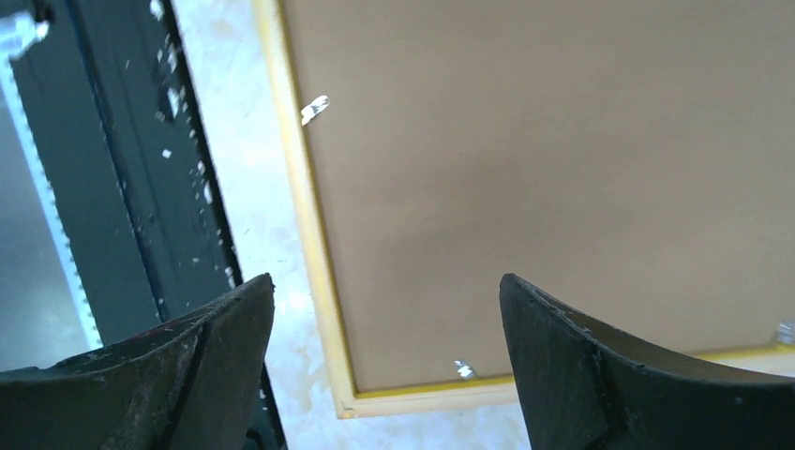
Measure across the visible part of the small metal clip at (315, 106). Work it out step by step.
Physical size ≈ 2.2 cm
Edge pixels: (301, 118), (327, 98)
Size in the image = √((327 − 301)² + (118 − 98)²) = 33 px
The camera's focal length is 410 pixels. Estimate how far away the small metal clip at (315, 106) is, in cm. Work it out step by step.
Depth = focal length × physical size / size in the image = 410 × 2.2 / 33 = 27.3 cm
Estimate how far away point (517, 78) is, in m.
0.253
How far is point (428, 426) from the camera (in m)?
0.304
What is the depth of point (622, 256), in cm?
26.9
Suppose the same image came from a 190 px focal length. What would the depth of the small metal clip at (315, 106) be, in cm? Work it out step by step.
Depth = focal length × physical size / size in the image = 190 × 2.2 / 33 = 12.7 cm
